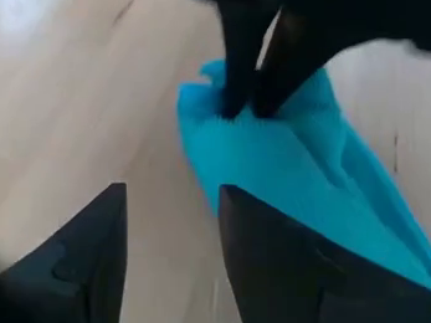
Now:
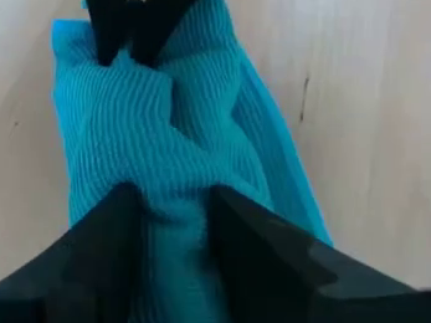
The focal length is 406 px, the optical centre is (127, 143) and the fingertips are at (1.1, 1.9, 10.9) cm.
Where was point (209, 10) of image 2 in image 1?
[316, 81]
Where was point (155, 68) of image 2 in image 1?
[274, 125]
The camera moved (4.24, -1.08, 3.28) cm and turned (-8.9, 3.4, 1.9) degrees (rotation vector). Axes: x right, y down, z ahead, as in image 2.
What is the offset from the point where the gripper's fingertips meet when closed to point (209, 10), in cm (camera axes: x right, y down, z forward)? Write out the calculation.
Match in image 1: (316, 81)
Lens distortion: small
Without the rotation = (316, 81) rotated by (8.9, -3.4, -1.9) degrees = (291, 11)
Parallax in x = 291 - 209 = 82 px
Pixels from centre = 291 - 127 = 164 px
Depth = (focal length * move right - pixels from centre * move ahead) / parallax = (406 * 4.24 - 164 * 3.28) / 82 = (1721.44 - 537.92) / 82 = 1183.52 / 82 = 14.4 cm
Right of the camera = (x - centre x) * depth / focal length = (209 - 127) * 14.4 / 406 = 2.9 cm
Down from the camera = (y - centre y) * depth / focal length = (10 - 143) * 14.4 / 406 = -4.7 cm
From the fingertips = (right, down, depth) - fingertips = (2.9, -4.7, 14.4) - (1.1, 1.9, 10.9) = (1.8, -6.6, 3.5) cm
Between the fingers? no
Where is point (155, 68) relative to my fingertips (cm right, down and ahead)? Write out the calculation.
Match in image 1: (274, 125)
Lens distortion: small
Without the rotation = (274, 125) rotated by (8.9, -3.4, -1.9) degrees = (248, 57)
Parallax in x = 248 - 155 = 93 px
Pixels from centre = 248 - 127 = 121 px
Depth = (focal length * move right - pixels from centre * move ahead) / parallax = (406 * 4.24 - 121 * 3.28) / 93 = (1721.44 - 396.88) / 93 = 1324.56 / 93 = 14.2 cm
Right of the camera = (x - centre x) * depth / focal length = (155 - 127) * 14.2 / 406 = 1.0 cm
Down from the camera = (y - centre y) * depth / focal length = (68 - 143) * 14.2 / 406 = -2.6 cm
From the fingertips = (right, down, depth) - fingertips = (1.0, -2.6, 14.2) - (1.1, 1.9, 10.9) = (-0.1, -4.5, 3.3) cm
Between the fingers? no
